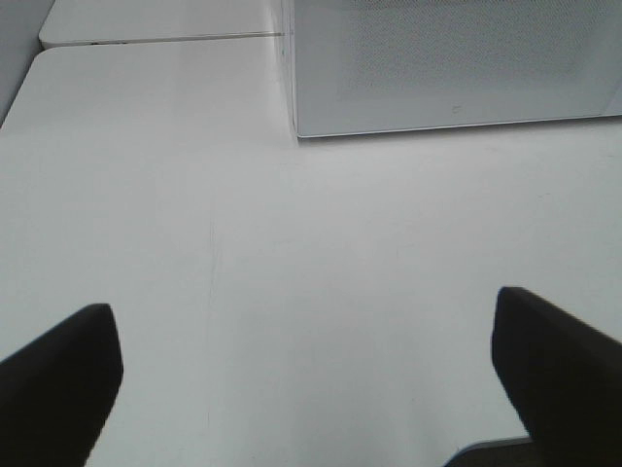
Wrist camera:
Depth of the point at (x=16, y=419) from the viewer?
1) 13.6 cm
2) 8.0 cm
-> 2) 8.0 cm
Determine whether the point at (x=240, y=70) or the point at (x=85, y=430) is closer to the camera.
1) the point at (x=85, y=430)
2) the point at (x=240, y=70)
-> 1) the point at (x=85, y=430)
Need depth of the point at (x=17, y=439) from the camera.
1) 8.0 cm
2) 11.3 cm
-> 1) 8.0 cm
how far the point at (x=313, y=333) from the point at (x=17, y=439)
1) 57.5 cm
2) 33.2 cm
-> 2) 33.2 cm
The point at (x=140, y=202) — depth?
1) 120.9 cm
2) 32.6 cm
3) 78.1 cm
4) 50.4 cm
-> 4) 50.4 cm
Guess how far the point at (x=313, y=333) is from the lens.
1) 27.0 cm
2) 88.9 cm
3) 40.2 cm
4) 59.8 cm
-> 3) 40.2 cm
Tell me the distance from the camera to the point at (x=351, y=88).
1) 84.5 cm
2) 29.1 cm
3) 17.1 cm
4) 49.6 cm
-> 4) 49.6 cm
